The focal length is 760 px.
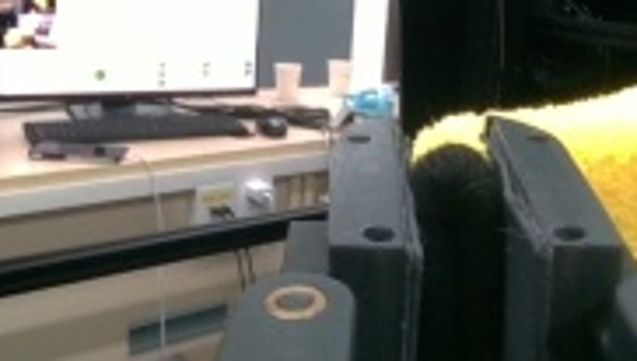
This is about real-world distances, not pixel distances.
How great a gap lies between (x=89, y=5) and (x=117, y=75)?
6.33 inches

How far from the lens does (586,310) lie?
0.072 meters

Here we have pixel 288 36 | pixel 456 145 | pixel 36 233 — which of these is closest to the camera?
pixel 456 145

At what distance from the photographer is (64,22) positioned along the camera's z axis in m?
1.596

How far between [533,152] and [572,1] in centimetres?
138.1

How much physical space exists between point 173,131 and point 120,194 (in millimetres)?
245

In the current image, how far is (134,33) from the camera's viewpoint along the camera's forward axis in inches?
65.71

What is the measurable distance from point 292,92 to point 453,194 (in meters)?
1.943

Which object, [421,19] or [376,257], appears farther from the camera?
[421,19]

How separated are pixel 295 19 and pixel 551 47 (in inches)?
161.59

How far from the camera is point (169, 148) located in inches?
58.31

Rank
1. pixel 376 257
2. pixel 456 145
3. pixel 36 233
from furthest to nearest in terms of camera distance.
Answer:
pixel 36 233 > pixel 456 145 > pixel 376 257

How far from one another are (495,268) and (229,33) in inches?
68.25

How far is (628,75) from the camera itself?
51.08 inches

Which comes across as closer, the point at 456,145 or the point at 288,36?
the point at 456,145

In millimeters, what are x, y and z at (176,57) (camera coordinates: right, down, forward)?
(-317, -279, 1730)

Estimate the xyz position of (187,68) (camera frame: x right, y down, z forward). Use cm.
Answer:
(-29.6, -25.8, 175.0)

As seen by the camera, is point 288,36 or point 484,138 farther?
point 288,36

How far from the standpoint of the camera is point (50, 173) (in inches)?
51.76

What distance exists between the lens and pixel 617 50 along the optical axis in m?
1.302

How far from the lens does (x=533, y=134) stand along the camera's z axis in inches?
3.77

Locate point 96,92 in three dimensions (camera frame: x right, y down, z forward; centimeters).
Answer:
(-47.7, -19.2, 167.0)

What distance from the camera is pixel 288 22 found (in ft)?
17.488
